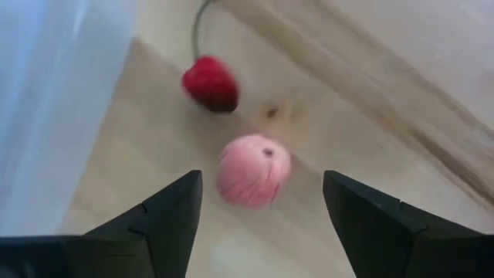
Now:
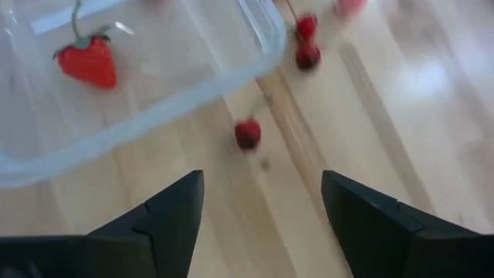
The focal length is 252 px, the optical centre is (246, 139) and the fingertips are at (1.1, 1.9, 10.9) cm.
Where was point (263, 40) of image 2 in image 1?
out of view
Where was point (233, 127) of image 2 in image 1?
[183, 83]
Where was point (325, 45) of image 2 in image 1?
out of view
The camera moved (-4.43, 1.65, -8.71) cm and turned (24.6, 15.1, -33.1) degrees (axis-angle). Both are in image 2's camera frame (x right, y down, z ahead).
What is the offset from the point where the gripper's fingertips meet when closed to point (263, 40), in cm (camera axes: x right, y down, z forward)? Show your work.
Match in image 1: out of view, so can't triangulate
Depth by eye ≈ 21.6 cm
Right of the camera = (x - centre x) · depth / focal length = (263 - 246) · 21.6 / 252 = 1.5 cm
Down from the camera = (y - centre y) · depth / focal length = (40 - 139) · 21.6 / 252 = -8.5 cm
From the fingertips = (right, down, depth) - fingertips = (1.5, -8.5, 21.6) - (1.1, 1.9, 10.9) = (0.4, -10.4, 10.7) cm
If I closed now, would that point be between the fingertips? no
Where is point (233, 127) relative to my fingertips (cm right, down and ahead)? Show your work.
Match in image 1: (183, 83)
Lens distortion: small
Without the rotation = (183, 83) rotated by (-24.6, -15.1, 33.1) degrees = (126, 140)
Disparity in x = 126 - 233 = -107 px
Pixels from centre = 126 - 246 = -120 px
Depth = (focal length · move right - pixels from centre · move ahead) / disparity = (252 · (-4.43) - (-120) · (-8.71)) / (-107) = (-1116.36 - 1045.2) / (-107) = -2161.56 / (-107) = 20.2 cm
Right of the camera = (x - centre x) · depth / focal length = (233 - 246) · 20.2 / 252 = -1.0 cm
Down from the camera = (y - centre y) · depth / focal length = (127 - 139) · 20.2 / 252 = -1.0 cm
From the fingertips = (right, down, depth) - fingertips = (-1.0, -1.0, 20.2) - (1.1, 1.9, 10.9) = (-2.1, -2.9, 9.3) cm
If I closed now, would that point be between the fingertips? no
